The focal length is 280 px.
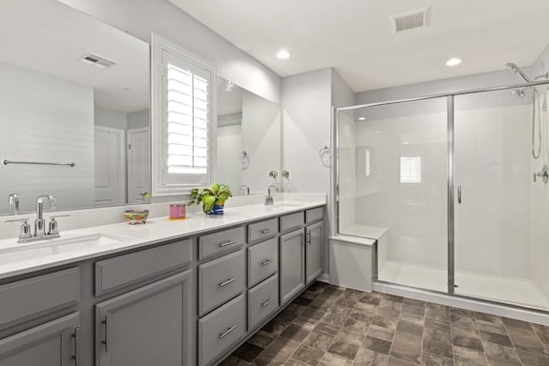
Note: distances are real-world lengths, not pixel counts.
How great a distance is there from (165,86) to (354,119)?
2243 mm

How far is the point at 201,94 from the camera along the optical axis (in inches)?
93.3

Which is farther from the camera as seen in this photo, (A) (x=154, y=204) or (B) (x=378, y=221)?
(B) (x=378, y=221)

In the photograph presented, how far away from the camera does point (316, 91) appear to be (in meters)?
3.33

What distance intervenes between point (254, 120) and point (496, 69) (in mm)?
2899

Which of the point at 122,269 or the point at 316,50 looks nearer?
the point at 122,269

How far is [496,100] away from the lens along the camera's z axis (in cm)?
305

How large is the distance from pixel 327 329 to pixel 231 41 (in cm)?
265

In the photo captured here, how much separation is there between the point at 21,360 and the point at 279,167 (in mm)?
2852

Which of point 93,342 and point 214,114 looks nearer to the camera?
point 93,342

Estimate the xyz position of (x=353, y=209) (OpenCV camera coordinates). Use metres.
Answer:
(0.98, 0.32, 3.53)

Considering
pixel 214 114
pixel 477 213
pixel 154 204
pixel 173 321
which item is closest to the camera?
pixel 173 321

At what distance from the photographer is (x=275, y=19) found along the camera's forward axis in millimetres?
2293

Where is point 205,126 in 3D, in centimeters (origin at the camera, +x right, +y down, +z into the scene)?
(-60, -49, 243)

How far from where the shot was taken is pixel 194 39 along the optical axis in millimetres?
2287

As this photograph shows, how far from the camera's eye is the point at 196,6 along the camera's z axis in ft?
6.90

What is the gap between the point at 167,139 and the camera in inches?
81.9

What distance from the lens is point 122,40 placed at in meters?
1.74

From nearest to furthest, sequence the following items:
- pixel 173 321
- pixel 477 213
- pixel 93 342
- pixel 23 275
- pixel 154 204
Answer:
pixel 23 275, pixel 93 342, pixel 173 321, pixel 154 204, pixel 477 213

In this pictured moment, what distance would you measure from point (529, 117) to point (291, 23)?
2.43 metres

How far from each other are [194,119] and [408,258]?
2.73m

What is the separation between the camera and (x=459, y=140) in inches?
113

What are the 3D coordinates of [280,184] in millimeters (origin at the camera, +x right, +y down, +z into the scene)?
(66, 16, 3489)
